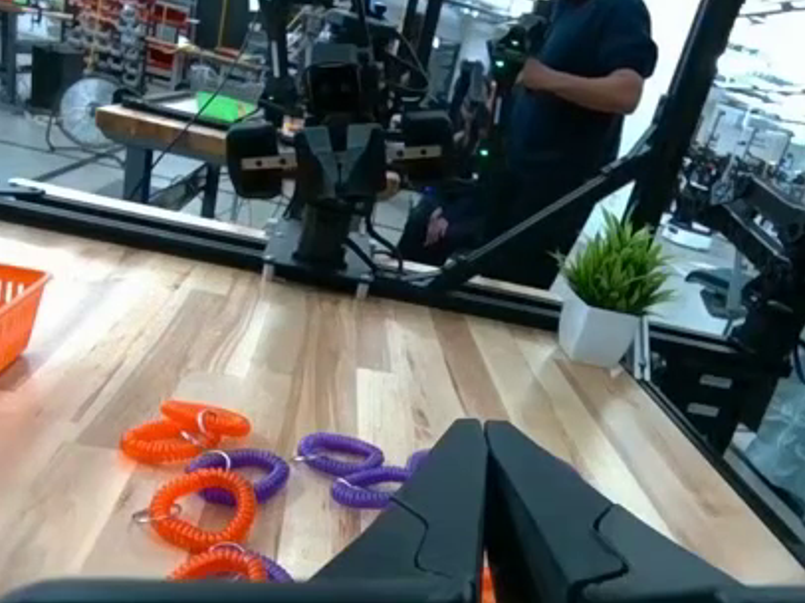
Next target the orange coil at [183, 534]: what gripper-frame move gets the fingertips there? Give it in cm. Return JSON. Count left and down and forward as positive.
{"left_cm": 13.2, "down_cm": 13.6, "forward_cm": 16.2}

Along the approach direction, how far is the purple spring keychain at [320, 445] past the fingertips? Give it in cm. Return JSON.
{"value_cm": 28.2}

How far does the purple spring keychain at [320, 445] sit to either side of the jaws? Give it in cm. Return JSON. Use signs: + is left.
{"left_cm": 8.7}

